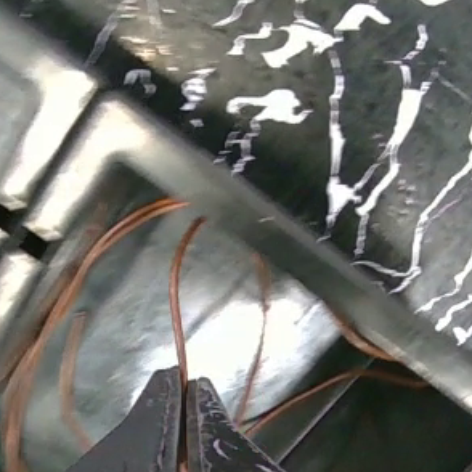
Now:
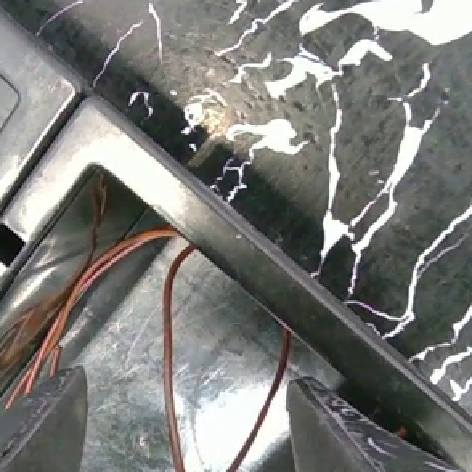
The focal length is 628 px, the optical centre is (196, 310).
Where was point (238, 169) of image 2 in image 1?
[242, 141]
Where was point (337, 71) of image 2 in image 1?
[337, 37]
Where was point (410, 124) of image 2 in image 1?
[408, 86]
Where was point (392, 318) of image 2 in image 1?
[398, 274]
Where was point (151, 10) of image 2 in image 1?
out of view
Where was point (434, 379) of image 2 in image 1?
[439, 327]
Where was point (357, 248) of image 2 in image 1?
[362, 210]
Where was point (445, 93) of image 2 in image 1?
[441, 54]
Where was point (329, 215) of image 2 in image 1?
[334, 181]
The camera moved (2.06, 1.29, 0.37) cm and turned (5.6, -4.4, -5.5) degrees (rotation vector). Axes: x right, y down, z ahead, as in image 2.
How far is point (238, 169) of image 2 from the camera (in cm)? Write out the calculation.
Same point in image 1: (242, 141)
Lens distortion: small
With the camera's turn undone = (242, 141) rotated by (-5.6, 4.4, 5.5) degrees = (302, 211)
Disparity in x = 302 - 238 = 64 px
Pixels from centre = 302 - 196 = 106 px
Depth = (focal length * move right - pixels from centre * move ahead) / disparity = (628 * 2.06 - 106 * 0.37) / 64 = (1293.68 - 39.22) / 64 = 1254.46 / 64 = 19.6 cm
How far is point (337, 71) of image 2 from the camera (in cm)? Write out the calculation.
Same point in image 1: (337, 37)
Lens distortion: small
With the camera's turn undone = (337, 37) rotated by (-5.6, 4.4, 5.5) degrees = (405, 119)
Disparity in x = 405 - 337 = 68 px
Pixels from centre = 405 - 196 = 209 px
Depth = (focal length * move right - pixels from centre * move ahead) / disparity = (628 * 2.06 - 209 * 0.37) / 68 = (1293.68 - 77.33) / 68 = 1216.35 / 68 = 17.9 cm
